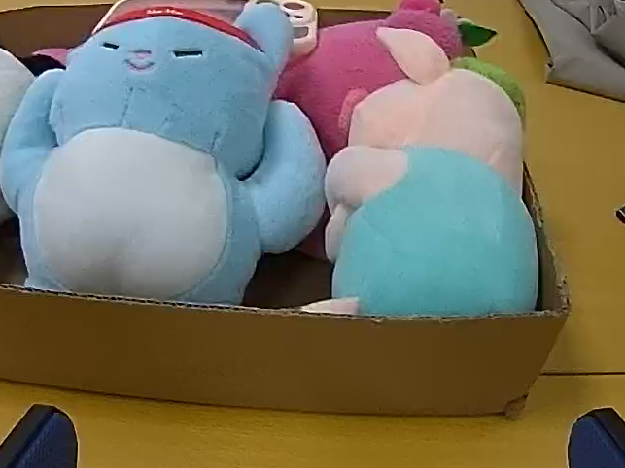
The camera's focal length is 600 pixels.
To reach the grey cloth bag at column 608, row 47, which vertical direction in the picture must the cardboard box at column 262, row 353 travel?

up

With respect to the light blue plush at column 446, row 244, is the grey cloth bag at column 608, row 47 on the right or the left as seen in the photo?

right

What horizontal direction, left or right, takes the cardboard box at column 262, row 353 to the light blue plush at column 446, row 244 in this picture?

right

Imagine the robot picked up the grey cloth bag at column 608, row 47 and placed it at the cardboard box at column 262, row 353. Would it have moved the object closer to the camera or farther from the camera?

closer

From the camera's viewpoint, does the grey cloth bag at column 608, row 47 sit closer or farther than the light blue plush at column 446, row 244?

farther

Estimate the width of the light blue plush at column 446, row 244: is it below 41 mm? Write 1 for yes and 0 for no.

0

